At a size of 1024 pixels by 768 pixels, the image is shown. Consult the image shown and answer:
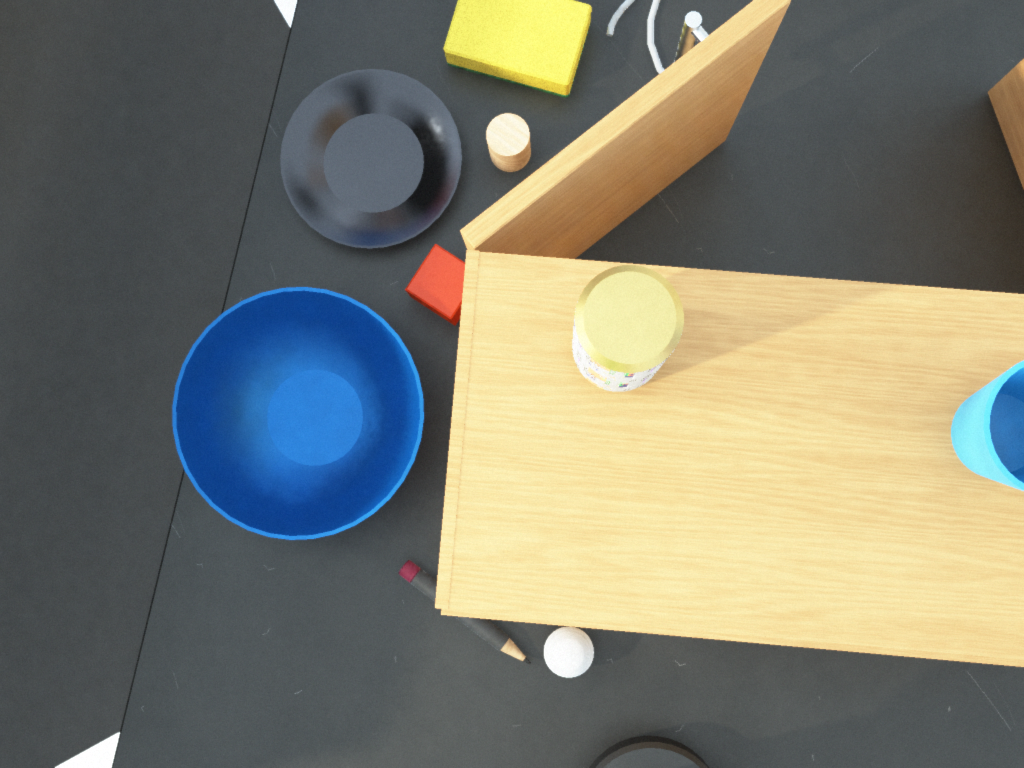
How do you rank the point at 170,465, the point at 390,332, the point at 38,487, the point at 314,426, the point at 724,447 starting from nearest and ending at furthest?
the point at 724,447
the point at 390,332
the point at 314,426
the point at 38,487
the point at 170,465

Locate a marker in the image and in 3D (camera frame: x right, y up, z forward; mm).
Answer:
[473,624], at (-31, -193, 1080)

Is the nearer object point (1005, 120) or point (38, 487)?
point (1005, 120)

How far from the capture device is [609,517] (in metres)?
0.775

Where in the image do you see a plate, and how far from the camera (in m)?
[371,158], 1.124 m

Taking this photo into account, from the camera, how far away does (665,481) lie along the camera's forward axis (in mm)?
775

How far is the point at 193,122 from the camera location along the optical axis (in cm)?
157.6

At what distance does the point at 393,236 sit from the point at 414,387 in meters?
0.136

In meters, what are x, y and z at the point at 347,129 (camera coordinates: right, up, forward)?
(-0.138, 0.213, 1.126)

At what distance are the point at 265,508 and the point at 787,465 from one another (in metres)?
0.465

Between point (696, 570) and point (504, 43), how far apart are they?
513 millimetres

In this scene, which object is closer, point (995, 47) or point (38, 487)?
point (995, 47)

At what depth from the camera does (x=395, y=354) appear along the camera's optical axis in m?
1.067

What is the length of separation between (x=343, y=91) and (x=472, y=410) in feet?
1.441

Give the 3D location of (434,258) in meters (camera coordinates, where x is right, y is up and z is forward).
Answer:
(-0.062, 0.100, 1.074)

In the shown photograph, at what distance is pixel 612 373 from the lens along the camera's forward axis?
0.666m

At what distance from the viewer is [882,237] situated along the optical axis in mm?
1107

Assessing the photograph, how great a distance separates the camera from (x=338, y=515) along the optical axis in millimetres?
1063

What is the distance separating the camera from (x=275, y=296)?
3.444ft
